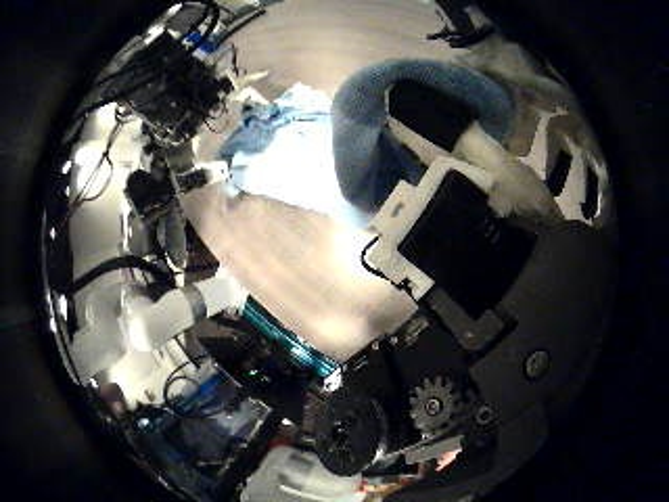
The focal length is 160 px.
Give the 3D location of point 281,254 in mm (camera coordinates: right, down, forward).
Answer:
(-78, 12, 254)

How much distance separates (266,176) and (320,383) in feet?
1.759

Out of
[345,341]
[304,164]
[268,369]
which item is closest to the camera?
[304,164]

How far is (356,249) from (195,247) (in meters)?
2.073

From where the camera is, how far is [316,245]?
232 mm

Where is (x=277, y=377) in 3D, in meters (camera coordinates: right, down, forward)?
(-0.145, 0.368, 0.350)

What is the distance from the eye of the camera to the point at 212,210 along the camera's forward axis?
0.976ft

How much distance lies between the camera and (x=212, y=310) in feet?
1.064

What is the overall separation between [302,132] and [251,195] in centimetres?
14.0

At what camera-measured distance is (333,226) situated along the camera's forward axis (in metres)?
0.220

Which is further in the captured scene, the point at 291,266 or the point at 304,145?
the point at 291,266

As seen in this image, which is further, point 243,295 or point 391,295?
point 243,295

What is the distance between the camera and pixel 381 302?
0.214 metres

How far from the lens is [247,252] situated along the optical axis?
278mm

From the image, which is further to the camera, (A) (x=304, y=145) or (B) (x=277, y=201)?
(B) (x=277, y=201)

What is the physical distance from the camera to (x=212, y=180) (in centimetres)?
18.2

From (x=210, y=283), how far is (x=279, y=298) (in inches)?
9.15

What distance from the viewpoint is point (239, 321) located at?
0.444m

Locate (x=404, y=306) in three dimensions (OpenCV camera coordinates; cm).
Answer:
(10.9, 8.5, 20.5)

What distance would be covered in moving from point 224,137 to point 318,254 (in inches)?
13.14

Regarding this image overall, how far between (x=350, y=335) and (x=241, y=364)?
39.4 cm

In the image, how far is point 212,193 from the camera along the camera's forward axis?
0.292 metres

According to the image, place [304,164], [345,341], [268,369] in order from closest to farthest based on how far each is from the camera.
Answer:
[304,164]
[345,341]
[268,369]
